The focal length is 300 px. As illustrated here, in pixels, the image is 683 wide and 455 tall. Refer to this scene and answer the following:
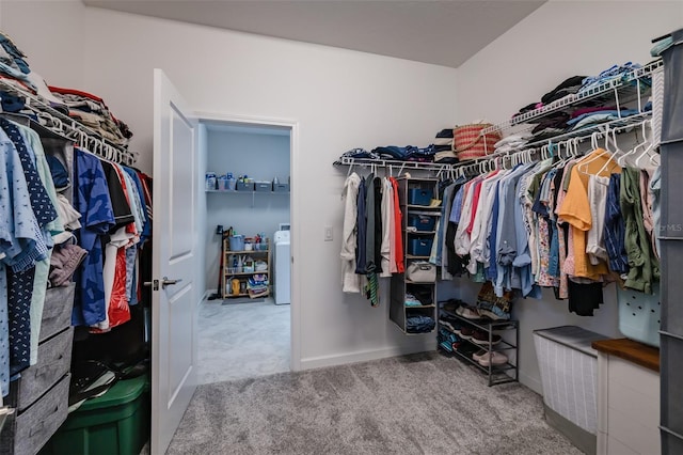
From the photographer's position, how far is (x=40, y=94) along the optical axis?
3.92 feet

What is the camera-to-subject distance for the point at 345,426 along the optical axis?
1780 mm

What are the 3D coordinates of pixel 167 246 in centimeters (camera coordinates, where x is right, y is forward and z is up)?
(-93, 158, -10)

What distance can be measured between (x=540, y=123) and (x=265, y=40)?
2154mm

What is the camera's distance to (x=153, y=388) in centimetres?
148

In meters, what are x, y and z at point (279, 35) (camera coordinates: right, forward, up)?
(-0.51, 2.42, 1.57)

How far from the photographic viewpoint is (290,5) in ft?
6.86

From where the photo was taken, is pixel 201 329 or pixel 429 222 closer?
pixel 429 222

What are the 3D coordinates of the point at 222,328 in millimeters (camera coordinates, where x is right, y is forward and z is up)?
(-1399, 3484, -1185)

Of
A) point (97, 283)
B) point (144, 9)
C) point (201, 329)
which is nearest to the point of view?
point (97, 283)

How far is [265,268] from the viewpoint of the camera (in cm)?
489

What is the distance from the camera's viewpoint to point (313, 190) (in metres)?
2.52

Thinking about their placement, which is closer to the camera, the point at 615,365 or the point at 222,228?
the point at 615,365

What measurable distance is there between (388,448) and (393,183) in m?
1.73

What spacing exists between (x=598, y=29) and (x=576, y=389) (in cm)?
210

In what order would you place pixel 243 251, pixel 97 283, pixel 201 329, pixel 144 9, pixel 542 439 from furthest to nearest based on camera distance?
1. pixel 243 251
2. pixel 201 329
3. pixel 144 9
4. pixel 542 439
5. pixel 97 283

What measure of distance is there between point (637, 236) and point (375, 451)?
164 centimetres

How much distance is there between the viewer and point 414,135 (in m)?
2.84

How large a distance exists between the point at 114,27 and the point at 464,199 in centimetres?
279

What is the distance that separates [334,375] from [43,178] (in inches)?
85.3

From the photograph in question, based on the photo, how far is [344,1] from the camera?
2059 mm

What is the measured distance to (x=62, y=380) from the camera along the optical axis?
110 cm
